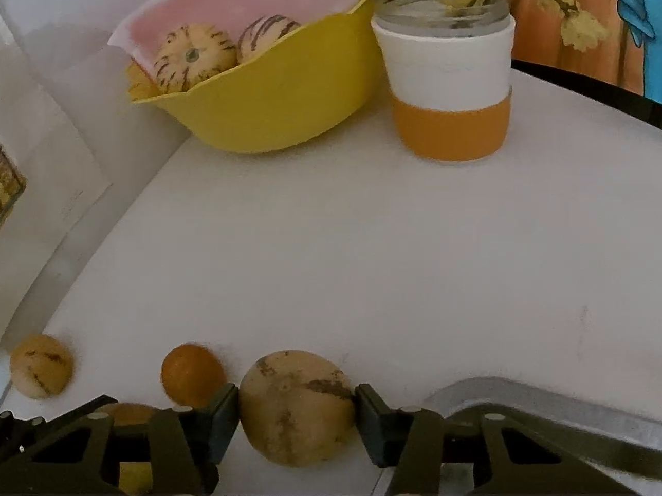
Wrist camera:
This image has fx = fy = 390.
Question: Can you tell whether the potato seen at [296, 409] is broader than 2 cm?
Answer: Yes.

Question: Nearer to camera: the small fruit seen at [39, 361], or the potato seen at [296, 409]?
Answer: The potato.

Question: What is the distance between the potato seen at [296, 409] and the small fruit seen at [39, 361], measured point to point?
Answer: 18.9 cm.

